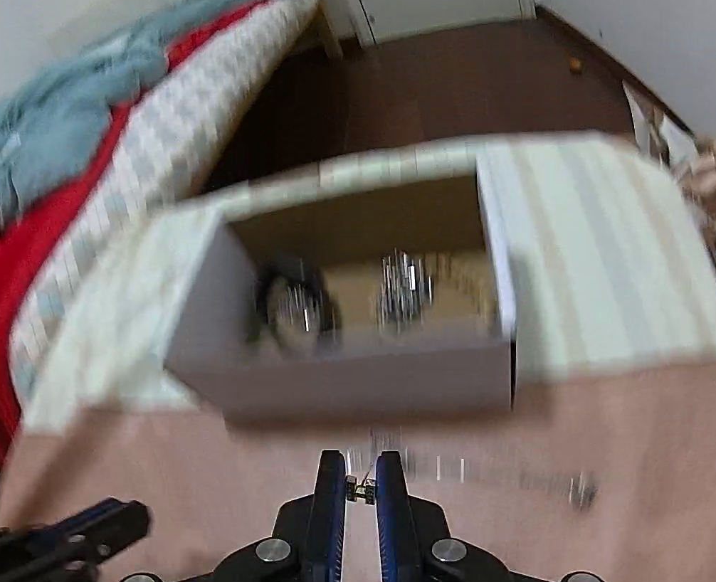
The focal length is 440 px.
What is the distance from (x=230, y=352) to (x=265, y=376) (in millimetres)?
78

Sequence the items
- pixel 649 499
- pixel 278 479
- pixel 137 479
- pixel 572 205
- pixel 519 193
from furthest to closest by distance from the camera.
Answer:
pixel 519 193, pixel 572 205, pixel 137 479, pixel 278 479, pixel 649 499

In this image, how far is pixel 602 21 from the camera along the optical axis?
3.881ft

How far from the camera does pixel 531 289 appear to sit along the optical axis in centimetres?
25.7

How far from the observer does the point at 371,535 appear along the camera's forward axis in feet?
0.627

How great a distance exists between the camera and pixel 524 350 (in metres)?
0.232

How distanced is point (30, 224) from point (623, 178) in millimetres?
744

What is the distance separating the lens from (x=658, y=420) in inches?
7.08

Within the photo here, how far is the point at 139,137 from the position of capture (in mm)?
653

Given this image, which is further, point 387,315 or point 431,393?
point 387,315

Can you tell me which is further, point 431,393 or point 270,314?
point 270,314

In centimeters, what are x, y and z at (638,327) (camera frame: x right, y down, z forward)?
(16.2, 1.6, 21.6)

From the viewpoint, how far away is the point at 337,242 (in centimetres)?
29.9

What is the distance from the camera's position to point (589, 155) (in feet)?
1.020

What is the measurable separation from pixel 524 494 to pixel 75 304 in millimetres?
469

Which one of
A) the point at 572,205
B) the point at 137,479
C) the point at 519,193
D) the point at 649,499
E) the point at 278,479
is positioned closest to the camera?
the point at 649,499

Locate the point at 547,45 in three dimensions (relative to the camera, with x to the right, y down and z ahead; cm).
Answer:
(79.7, -108.5, 155.1)

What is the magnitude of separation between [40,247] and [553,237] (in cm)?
57.3

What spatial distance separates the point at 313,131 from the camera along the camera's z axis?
148.5cm

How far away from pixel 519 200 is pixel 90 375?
15.00 inches

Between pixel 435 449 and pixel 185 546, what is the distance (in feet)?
0.518

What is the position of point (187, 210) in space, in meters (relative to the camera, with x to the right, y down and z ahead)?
(-0.189, -0.095, 0.462)

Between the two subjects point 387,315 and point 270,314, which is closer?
point 387,315
